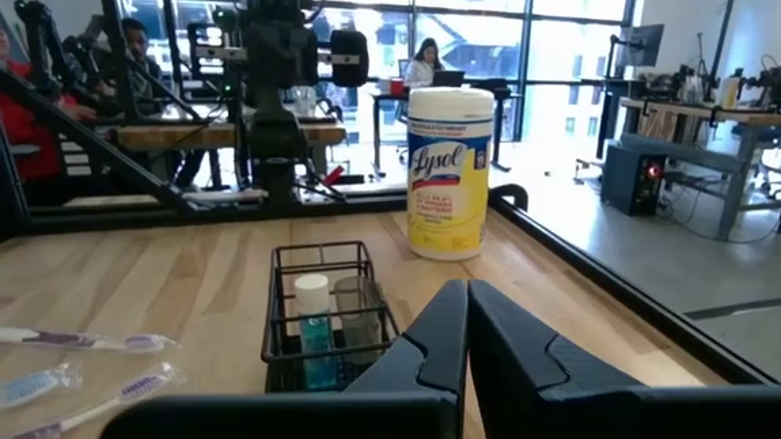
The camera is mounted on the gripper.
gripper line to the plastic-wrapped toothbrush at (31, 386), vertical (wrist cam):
down: 170 millimeters
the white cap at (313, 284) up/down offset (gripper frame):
down: 90 millimeters
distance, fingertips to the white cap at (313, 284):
218 millimeters
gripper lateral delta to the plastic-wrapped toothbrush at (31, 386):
left: 308 millimeters
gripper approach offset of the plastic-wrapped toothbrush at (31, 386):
165 millimeters
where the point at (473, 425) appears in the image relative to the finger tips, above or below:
below
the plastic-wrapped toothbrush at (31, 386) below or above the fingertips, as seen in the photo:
below
